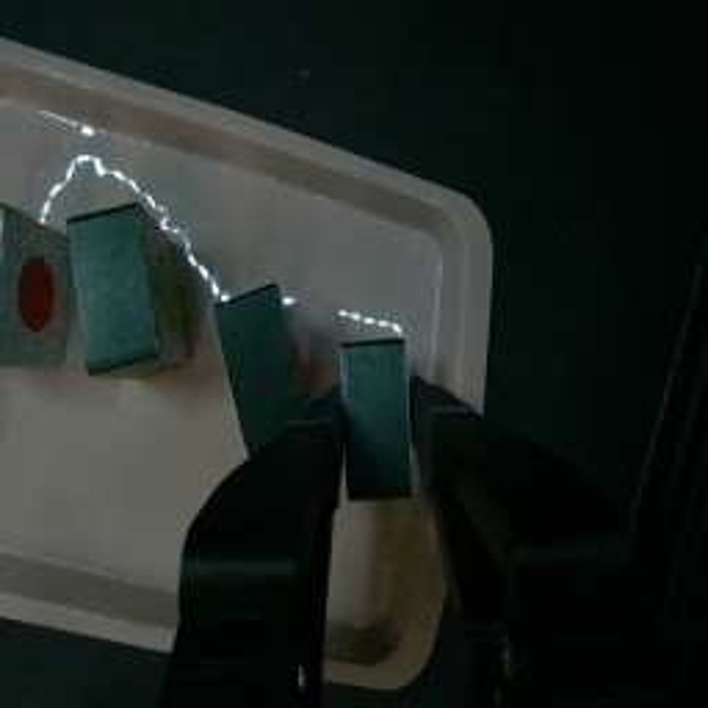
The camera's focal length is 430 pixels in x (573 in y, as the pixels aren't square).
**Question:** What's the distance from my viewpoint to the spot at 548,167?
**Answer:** 19.2 cm

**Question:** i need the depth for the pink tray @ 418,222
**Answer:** 18.1 cm

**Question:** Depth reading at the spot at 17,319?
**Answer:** 13.9 cm

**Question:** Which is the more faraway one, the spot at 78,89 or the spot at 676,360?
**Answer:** The spot at 676,360

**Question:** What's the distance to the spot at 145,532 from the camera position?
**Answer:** 16.6 cm

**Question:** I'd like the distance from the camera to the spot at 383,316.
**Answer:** 18.0 cm

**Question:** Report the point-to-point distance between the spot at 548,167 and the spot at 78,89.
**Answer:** 19.2 cm

